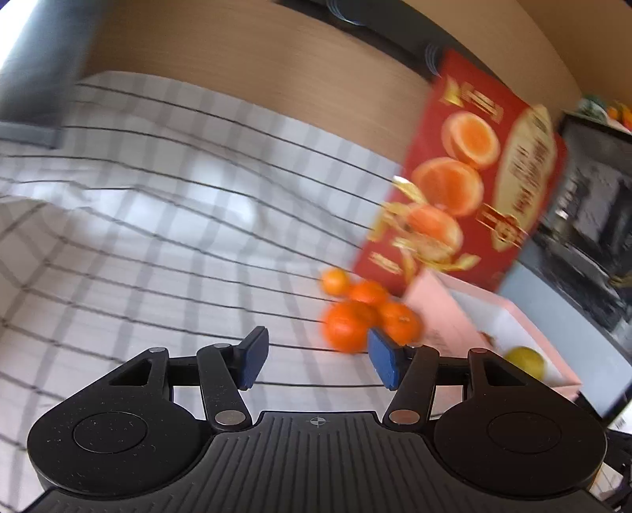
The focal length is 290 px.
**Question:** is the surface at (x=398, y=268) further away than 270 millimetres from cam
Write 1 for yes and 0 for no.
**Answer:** 1

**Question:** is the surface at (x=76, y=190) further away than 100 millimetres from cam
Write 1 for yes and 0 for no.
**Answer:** 1

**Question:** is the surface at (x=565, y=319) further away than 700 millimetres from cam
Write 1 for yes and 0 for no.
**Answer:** 0

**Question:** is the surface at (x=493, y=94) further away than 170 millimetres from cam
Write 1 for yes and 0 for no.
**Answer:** 1

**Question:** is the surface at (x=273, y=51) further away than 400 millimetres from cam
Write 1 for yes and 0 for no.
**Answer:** 0

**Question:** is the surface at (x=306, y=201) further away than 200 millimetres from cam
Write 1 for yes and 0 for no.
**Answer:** 1

